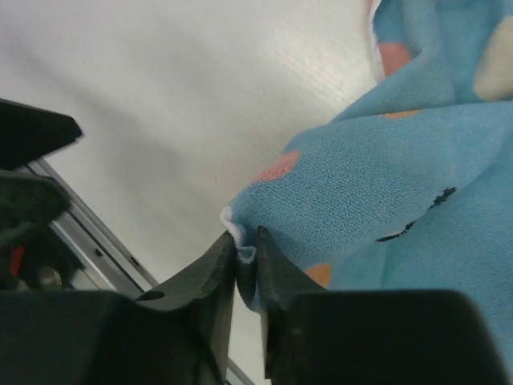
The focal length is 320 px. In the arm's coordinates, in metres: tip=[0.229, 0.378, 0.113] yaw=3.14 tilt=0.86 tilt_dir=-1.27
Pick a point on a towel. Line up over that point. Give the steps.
Towel: at (390, 196)
Spot straight below the gripper: (247, 235)
Error right in the image ≈ 0.064 m
Error up in the image ≈ 0.017 m
Image right, in the arm's axes = (cos(yaw), sin(yaw)) = (cos(3.14), sin(3.14)) = (-1.000, 0.002)
Image up, in the arm's axes = (-sin(yaw), cos(yaw)) = (-0.002, -1.000)
Move = error right × image right + error up × image up = 0.064 × (-1.000, 0.002) + 0.017 × (-0.002, -1.000) = (-0.064, -0.017) m
Target = tip + move = (0.229, 0.378) + (-0.064, -0.017) = (0.165, 0.361) m
Length of the move = √((-0.064)² + (-0.017)²) = 0.066 m
Already lined up (within 0.02 m)? 0.066 ≥ 0.02, so no
